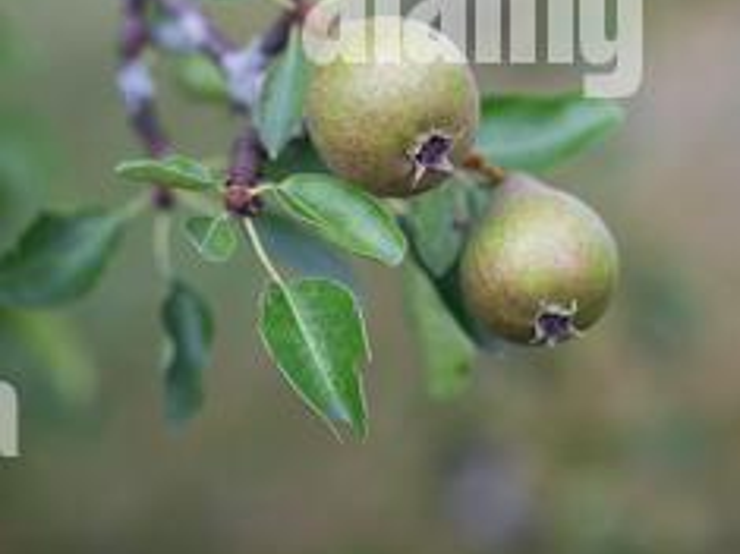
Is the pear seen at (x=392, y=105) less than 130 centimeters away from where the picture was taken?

yes

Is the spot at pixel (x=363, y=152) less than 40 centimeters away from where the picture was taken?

no

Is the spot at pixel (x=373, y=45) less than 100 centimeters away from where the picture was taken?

yes

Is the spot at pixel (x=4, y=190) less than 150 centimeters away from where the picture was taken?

yes

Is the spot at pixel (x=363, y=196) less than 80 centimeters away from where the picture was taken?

yes

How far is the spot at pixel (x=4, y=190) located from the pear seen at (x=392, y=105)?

Estimated: 30.3 centimeters.

